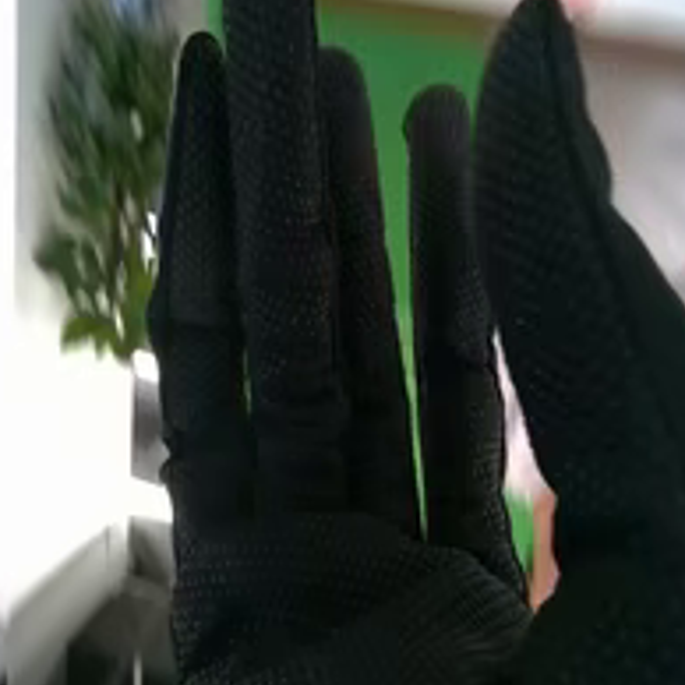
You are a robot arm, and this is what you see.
[INFO] pixel (100, 637) distance to camera: 8 ft
[INFO] pixel (5, 97) vs pixel (72, 541) nearer camera: pixel (5, 97)
[INFO] pixel (61, 255) depth (from camera): 7 ft
